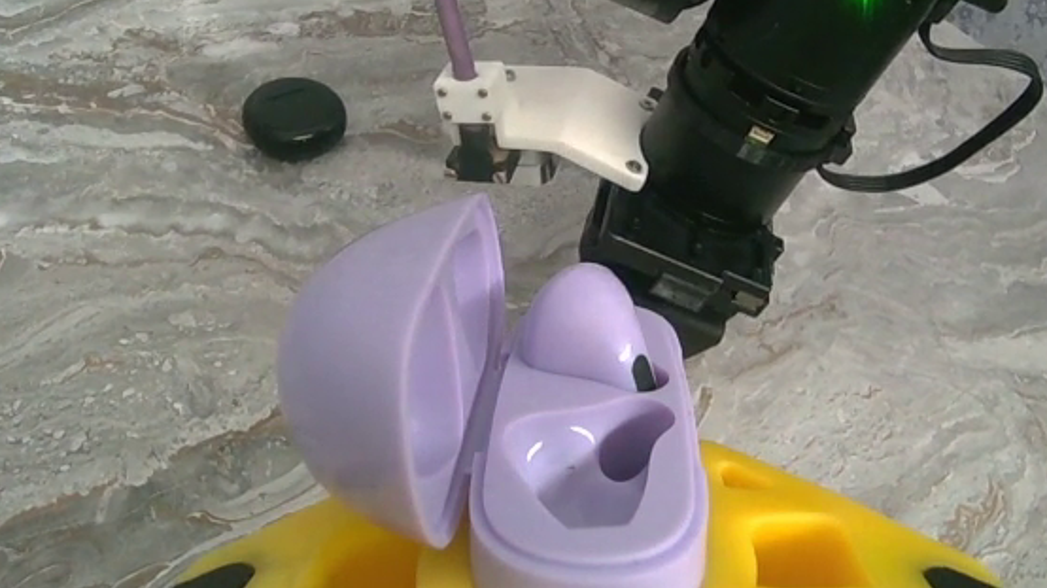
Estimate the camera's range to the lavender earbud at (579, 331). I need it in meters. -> 0.077
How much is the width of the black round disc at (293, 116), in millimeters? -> 48
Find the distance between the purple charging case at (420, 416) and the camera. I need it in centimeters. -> 6.1
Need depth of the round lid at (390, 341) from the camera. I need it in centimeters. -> 5.8
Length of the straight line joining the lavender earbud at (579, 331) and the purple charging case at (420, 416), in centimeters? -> 2.1
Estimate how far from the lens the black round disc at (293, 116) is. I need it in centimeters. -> 36.1
